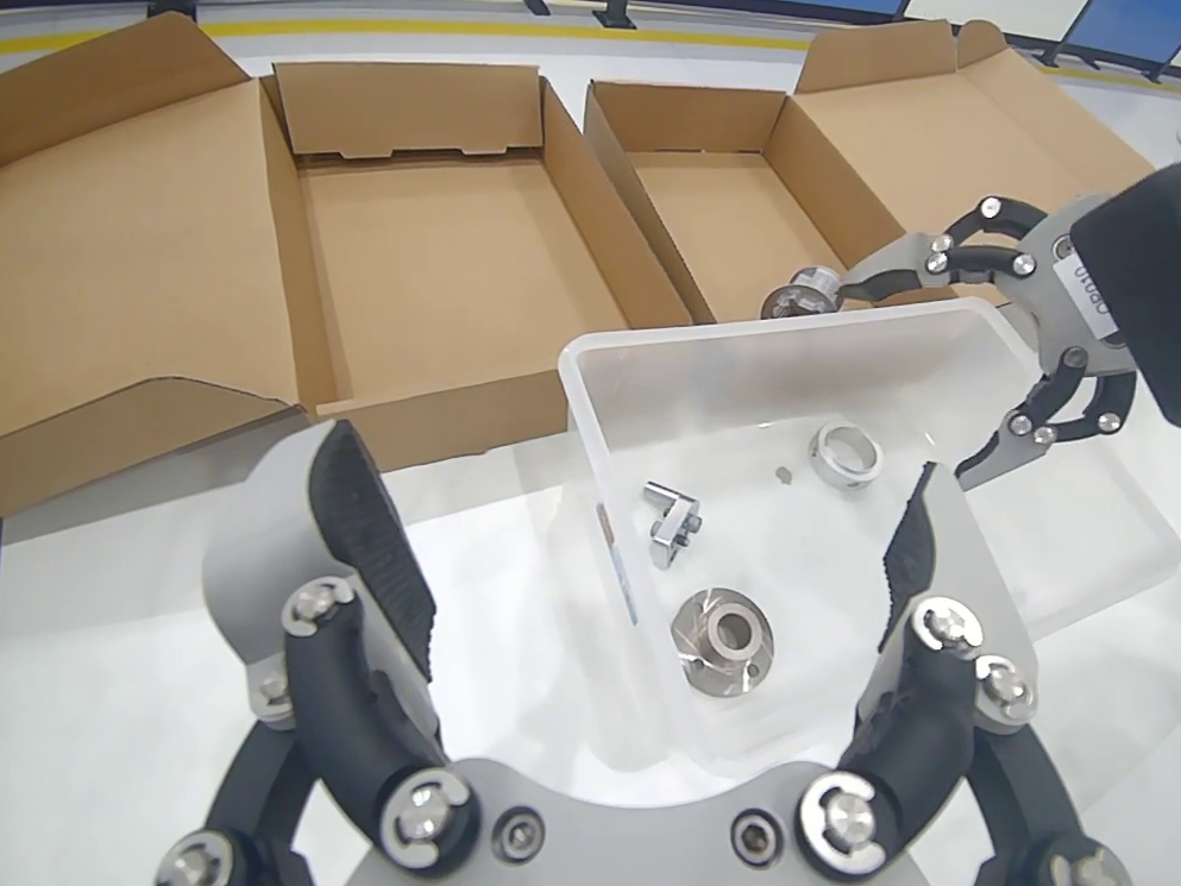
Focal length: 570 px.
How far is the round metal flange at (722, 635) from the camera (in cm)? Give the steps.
Real span ≈ 5.6 cm
Edge pixels: (707, 590), (742, 694)
Apparent span = √((742 − 707)² + (694 − 590)²) = 110 px
Distance = focal length × real span ÷ apparent span = 570 × 5.6 ÷ 110 = 29.0 cm
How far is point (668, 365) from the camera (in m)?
0.322
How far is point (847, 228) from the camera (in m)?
0.506
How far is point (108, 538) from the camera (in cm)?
28.8
